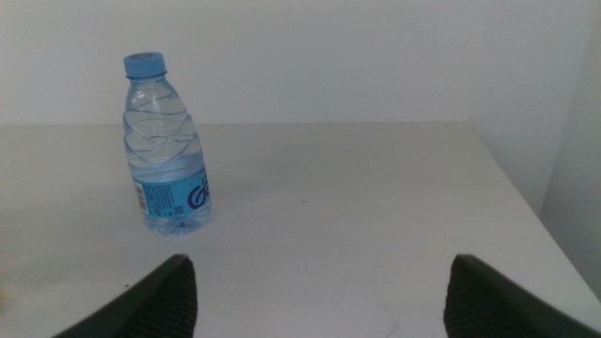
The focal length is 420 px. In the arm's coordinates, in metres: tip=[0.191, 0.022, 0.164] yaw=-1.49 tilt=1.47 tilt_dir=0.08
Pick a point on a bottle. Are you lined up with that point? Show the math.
Bottle: pixel (165, 159)
Where the gripper would land if lowered straight down: below the image
Offset right in the image: about -0.126 m
Offset up in the image: about 0.240 m
Image right, in the arm's axes = (cos(yaw), sin(yaw)) = (cos(-1.49), sin(-1.49)) = (0.081, -0.997)
Image up, in the arm's axes = (-sin(yaw), cos(yaw)) = (0.997, 0.081)
Move = offset right * image right + offset up * image up = -0.126 * (0.081, -0.997) + 0.240 * (0.997, 0.081) = (0.229, 0.145) m
Target = tip + move = (0.191, 0.022) + (0.229, 0.145) = (0.420, 0.167) m
Length of the move = sqrt(0.229^2 + 0.145^2) = 0.271 m
Lined up (within 0.02 m)? 0.271 >= 0.02, so no
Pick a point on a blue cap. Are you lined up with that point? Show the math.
Blue cap: pixel (145, 64)
Where the gripper would land if lowered straight down: below the image
Offset right in the image: about -0.130 m
Offset up in the image: about 0.246 m
Image right, in the arm's axes = (cos(yaw), sin(yaw)) = (cos(-1.49), sin(-1.49)) = (0.081, -0.997)
Image up, in the arm's axes = (-sin(yaw), cos(yaw)) = (0.997, 0.081)
Move = offset right * image right + offset up * image up = -0.130 * (0.081, -0.997) + 0.246 * (0.997, 0.081) = (0.235, 0.150) m
Target = tip + move = (0.191, 0.022) + (0.235, 0.150) = (0.426, 0.172) m
Length of the move = sqrt(0.235^2 + 0.150^2) = 0.279 m
Lined up (within 0.02 m)? 0.279 >= 0.02, so no
